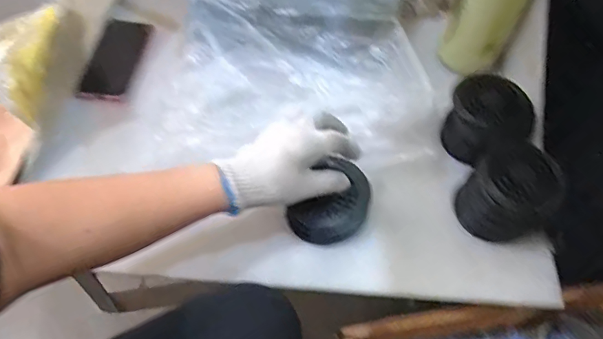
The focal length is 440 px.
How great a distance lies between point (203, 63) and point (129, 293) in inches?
22.24

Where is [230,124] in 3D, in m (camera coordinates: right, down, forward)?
(-0.092, -0.058, 0.562)

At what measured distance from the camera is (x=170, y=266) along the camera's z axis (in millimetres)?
511

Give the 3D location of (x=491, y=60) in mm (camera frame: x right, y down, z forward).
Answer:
(297, -170, 680)

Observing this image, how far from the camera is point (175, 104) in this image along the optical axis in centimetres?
56.8

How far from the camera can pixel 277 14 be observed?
2.060 ft

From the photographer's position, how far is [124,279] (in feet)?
2.92

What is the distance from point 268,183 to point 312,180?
5.5cm

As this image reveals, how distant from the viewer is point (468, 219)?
56.3 centimetres

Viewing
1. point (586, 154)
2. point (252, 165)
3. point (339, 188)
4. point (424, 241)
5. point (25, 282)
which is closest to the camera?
point (25, 282)

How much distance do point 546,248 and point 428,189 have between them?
15.9 centimetres

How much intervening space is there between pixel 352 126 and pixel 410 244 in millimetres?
174

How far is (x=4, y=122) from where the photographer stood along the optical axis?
3.368 feet

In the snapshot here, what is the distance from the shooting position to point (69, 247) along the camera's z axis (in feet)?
1.17

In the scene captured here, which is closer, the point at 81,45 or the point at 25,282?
the point at 25,282

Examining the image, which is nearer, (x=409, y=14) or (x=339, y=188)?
(x=339, y=188)

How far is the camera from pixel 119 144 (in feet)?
1.92

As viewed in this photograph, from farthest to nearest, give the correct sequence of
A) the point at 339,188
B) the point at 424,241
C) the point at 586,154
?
the point at 586,154, the point at 424,241, the point at 339,188

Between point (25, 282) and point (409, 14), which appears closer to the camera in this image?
point (25, 282)

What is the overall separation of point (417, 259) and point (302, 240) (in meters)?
0.15

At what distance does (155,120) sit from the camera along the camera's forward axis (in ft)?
1.92

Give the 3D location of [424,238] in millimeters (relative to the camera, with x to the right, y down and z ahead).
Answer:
(163, 91, 578)

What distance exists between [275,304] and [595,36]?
1.822ft
